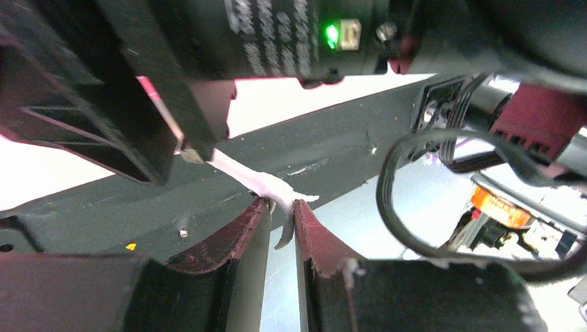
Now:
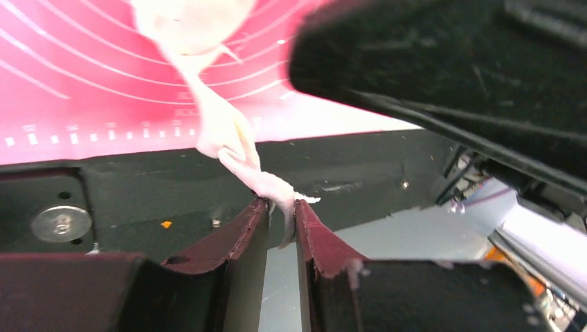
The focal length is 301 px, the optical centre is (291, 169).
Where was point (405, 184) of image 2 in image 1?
[374, 149]
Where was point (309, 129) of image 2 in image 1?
[257, 120]
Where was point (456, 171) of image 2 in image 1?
[423, 125]
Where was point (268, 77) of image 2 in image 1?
hidden
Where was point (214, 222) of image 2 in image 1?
[182, 232]
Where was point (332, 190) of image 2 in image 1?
[298, 173]
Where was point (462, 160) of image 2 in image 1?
[427, 114]
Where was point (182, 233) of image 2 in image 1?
[151, 250]
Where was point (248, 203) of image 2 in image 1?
[213, 205]
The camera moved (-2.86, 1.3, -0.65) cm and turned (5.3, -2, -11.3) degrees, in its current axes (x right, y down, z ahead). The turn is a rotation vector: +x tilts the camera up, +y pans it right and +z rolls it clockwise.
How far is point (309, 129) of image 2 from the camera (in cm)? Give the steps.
Match in image 1: (257, 120)
Lens distortion: small
Without the rotation = (257, 120) rotated by (-5.3, 2, 11.3) degrees = (275, 144)
Parallax in x = 275 − 309 = -34 px
Pixels from centre = 275 − 291 = -16 px
Depth = (focal length × move right − pixels from centre × move ahead) ÷ parallax = (301 × (-2.86) − (-16) × (-0.65)) ÷ (-34) = (-860.86 − 10.4) ÷ (-34) = -871.26 ÷ (-34) = 25.6 cm
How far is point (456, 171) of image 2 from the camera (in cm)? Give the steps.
Match in image 1: (423, 125)
Lens distortion: small
Without the rotation = (423, 125) rotated by (-5.3, 2, 11.3) degrees = (438, 180)
Parallax in x = 438 − 456 = -18 px
Pixels from centre = 438 − 291 = 147 px
Depth = (focal length × move right − pixels from centre × move ahead) ÷ parallax = (301 × (-2.86) − 147 × (-0.65)) ÷ (-18) = (-860.86 − (-95.55)) ÷ (-18) = -765.31 ÷ (-18) = 42.5 cm
